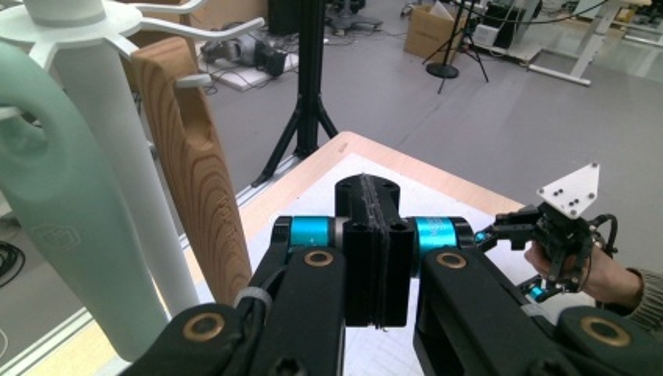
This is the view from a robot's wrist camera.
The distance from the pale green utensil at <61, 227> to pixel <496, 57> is 3.66 m.
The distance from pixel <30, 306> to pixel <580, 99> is 3.41 m.
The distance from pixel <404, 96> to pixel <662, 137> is 1.72 m.
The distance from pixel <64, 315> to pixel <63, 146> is 1.32 m.
